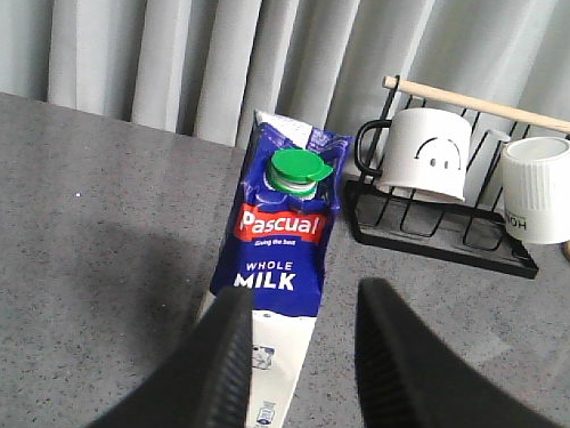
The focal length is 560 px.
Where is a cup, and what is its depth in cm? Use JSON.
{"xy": [542, 195], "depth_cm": 60.0}
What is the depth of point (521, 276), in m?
0.676
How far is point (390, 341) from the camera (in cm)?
8.6
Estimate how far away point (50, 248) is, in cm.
48.8
